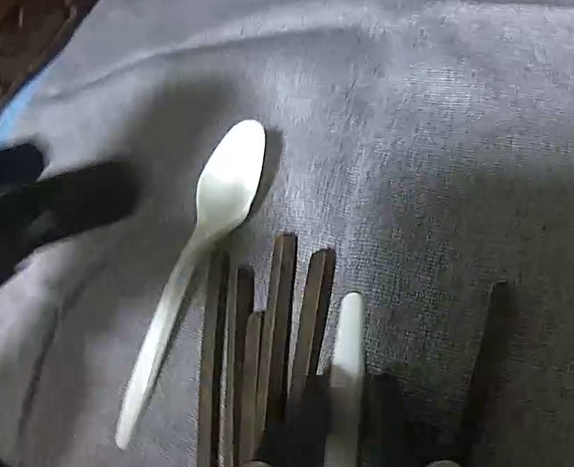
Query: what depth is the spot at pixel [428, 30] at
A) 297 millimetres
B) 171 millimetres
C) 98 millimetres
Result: B
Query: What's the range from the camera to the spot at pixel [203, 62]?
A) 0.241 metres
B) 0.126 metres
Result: A
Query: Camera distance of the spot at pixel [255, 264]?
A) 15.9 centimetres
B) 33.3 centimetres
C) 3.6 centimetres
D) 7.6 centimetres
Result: A
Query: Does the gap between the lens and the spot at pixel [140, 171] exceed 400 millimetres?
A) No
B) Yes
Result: A
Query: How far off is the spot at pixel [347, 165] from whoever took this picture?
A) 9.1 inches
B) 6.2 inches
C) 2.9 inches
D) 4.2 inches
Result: B
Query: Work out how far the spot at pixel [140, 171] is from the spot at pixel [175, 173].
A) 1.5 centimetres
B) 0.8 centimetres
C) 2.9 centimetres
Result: C
